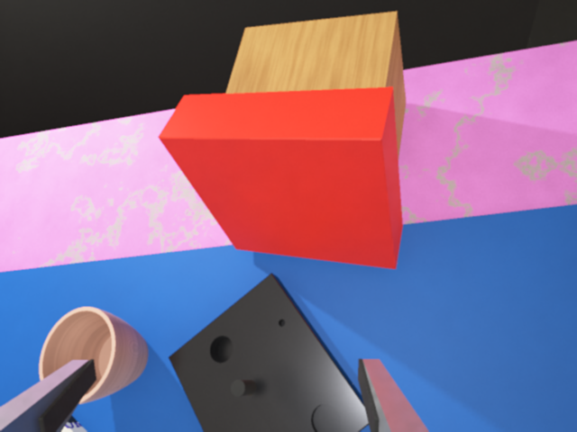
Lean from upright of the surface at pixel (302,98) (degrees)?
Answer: 75
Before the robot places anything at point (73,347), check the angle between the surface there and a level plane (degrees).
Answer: 78
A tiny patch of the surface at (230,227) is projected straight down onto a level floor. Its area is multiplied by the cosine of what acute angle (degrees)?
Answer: 75
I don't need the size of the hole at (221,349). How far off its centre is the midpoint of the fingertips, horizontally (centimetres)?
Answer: 5
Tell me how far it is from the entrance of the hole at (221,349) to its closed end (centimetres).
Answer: 1
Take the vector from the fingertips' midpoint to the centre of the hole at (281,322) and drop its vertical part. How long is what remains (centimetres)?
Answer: 3
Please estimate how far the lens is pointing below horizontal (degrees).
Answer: 61
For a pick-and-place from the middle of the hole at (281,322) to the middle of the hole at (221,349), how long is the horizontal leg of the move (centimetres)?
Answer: 4
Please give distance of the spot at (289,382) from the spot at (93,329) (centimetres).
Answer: 14
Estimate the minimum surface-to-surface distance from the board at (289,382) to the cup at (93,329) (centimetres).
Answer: 2
